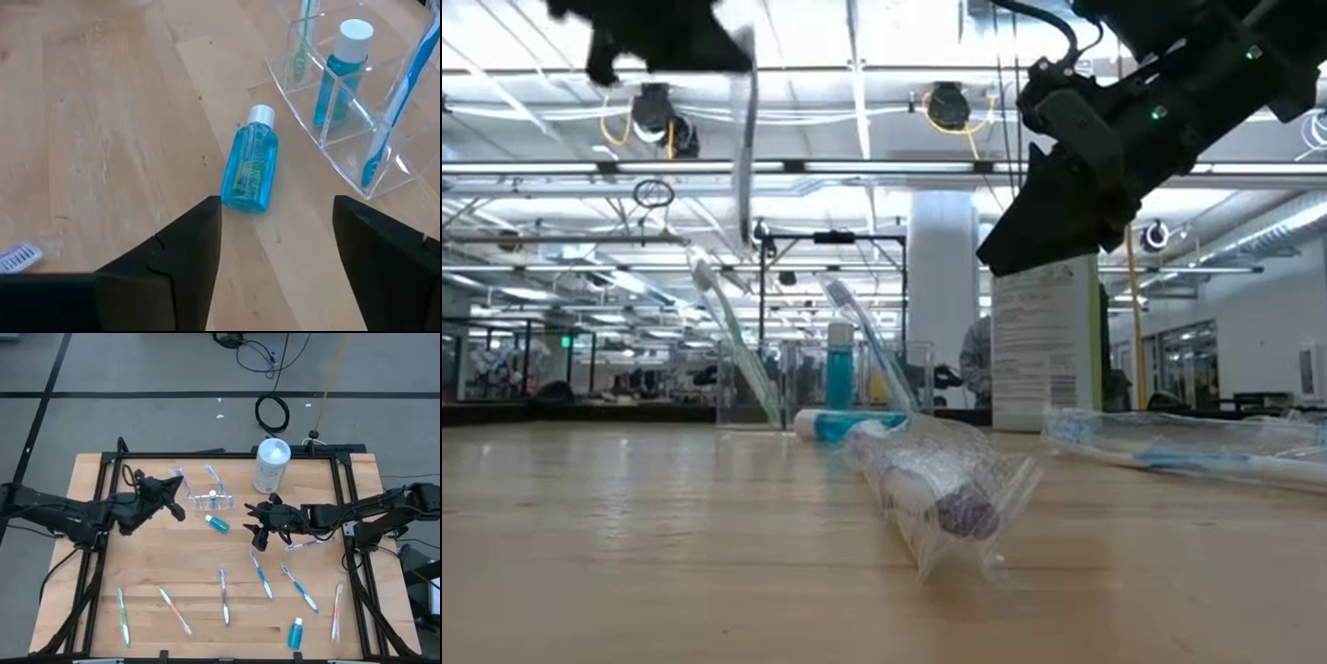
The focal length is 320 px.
L/R offset from the fingertips to the green toothbrush at 305,16: Right by 0.043 m
gripper lateral delta to the blue white-capped tube at 342,66: Right by 0.058 m
the green toothbrush at 305,16 vertical alignment error from the tool axis, hand camera: Up by 0.069 m
fingertip aim correction toward the blue toothbrush at 411,71: Right by 0.100 m, up by 0.031 m
the blue white-capped tube at 342,66 z-depth: 0.228 m
the green toothbrush at 305,16 offset from the jaw tips along pointing direction: 0.220 m
